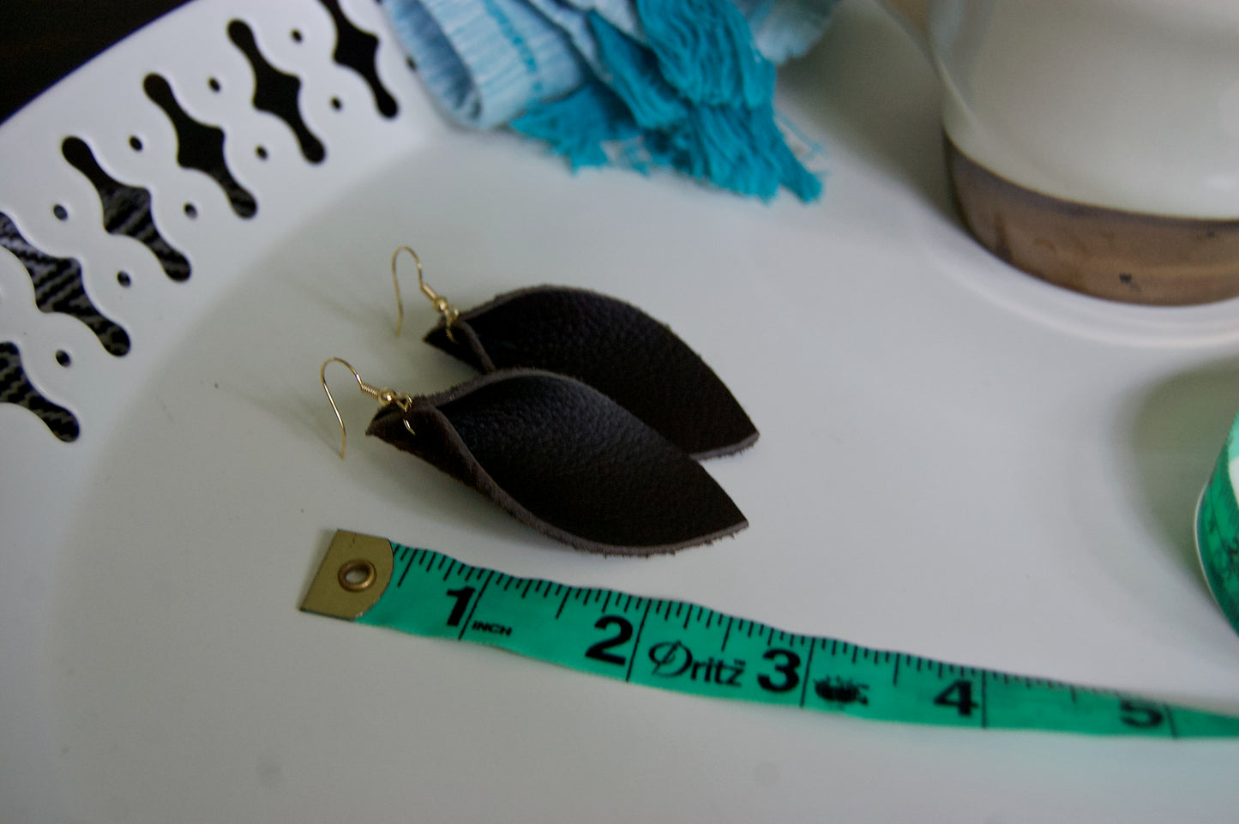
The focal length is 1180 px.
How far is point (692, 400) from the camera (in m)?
0.193
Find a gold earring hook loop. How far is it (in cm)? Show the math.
Location: (367, 392)
Edge pixels: (319, 379), (415, 433)
Apparent size = √((415 − 319)² + (433 − 379)²) = 110 px
Real size ≈ 1.7 cm
Depth = focal length × real size / apparent size = 1180 × 1.7 / 110 = 18.2 cm
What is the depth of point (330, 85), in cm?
22.9
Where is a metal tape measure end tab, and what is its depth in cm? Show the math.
Location: (350, 576)
Edge pixels: (319, 614), (381, 538)
Apparent size = √((381 − 319)² + (614 − 538)²) = 98 px
Real size ≈ 1.5 cm
Depth = focal length × real size / apparent size = 1180 × 1.5 / 98 = 18.1 cm
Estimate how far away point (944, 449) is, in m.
0.190
